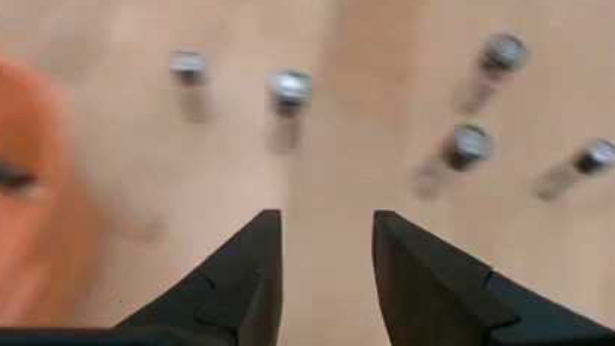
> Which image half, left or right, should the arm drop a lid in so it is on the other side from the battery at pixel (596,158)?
left
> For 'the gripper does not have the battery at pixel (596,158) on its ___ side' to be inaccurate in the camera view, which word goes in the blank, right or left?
right
